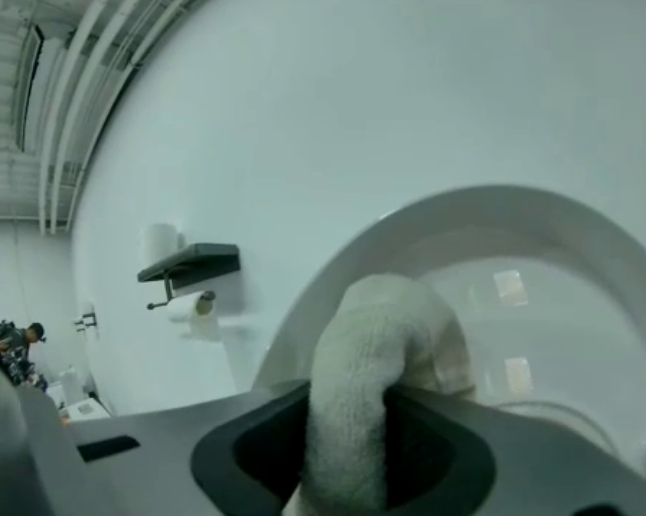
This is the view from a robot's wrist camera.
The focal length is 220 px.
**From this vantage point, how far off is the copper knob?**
No copper knob in view, so I can't say.

**i need the depth for the cloth**
It's roughly 8.7 cm from the lens.

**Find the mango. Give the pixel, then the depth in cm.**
I can't spot any mango.

